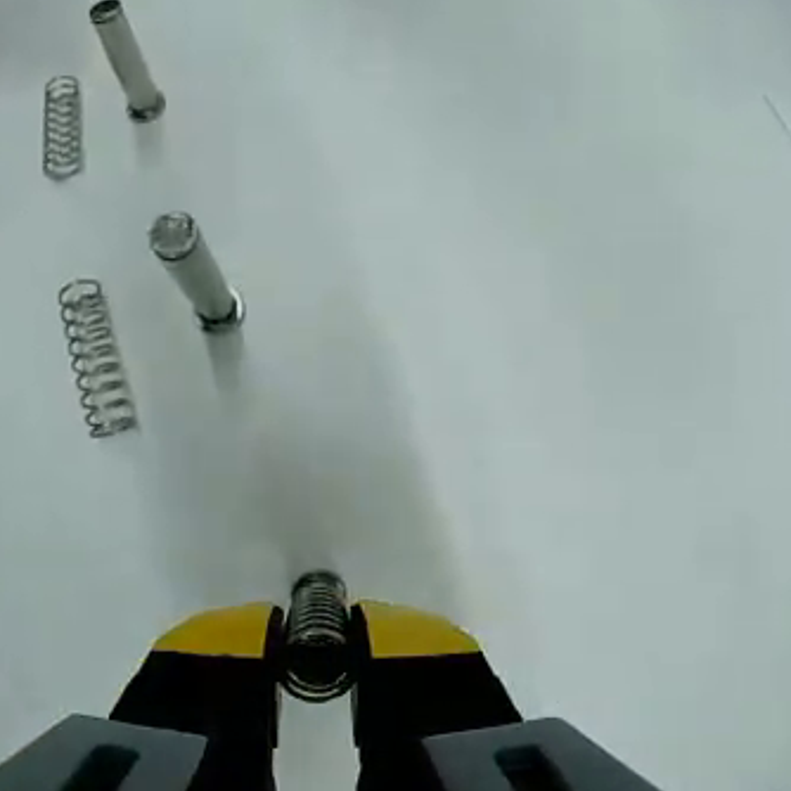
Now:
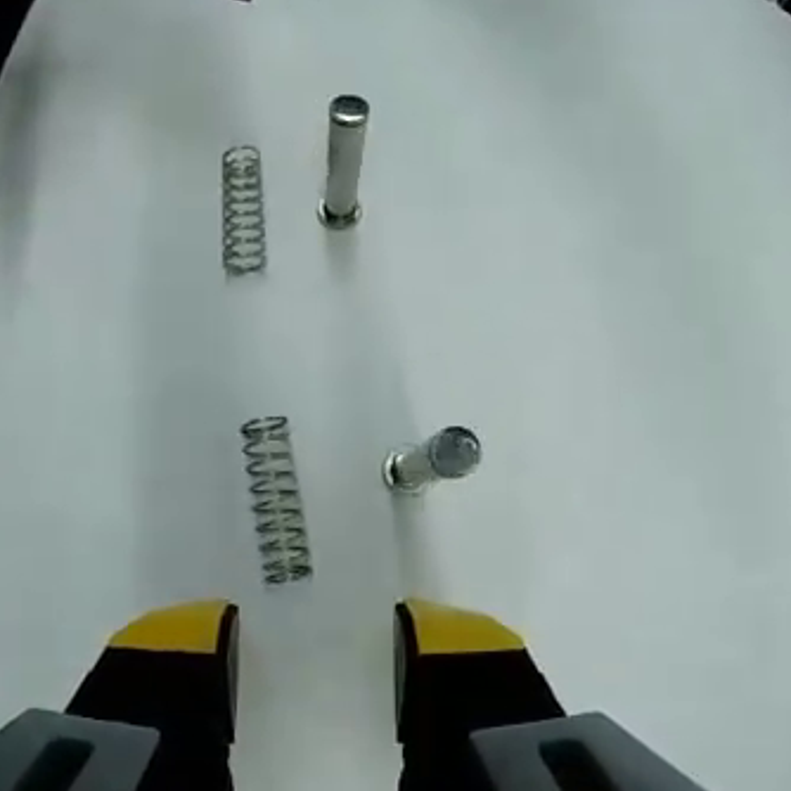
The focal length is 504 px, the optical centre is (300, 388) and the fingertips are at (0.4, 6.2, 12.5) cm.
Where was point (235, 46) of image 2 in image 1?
[65, 0]
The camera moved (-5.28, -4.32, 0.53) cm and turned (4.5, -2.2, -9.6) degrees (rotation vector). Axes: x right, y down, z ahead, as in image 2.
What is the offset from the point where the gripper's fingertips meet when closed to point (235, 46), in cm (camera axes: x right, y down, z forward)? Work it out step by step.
Same point in image 1: (65, 0)
Lens distortion: too large to triangulate
Depth ≈ 21.2 cm
Right of the camera ≈ -3.3 cm
Down from the camera ≈ -17.5 cm
Offset = (right, down, depth) - fingertips = (-3.3, -17.5, 21.2) - (0.4, 6.2, 12.5) = (-3.7, -23.7, 8.7) cm
Between the fingers? no
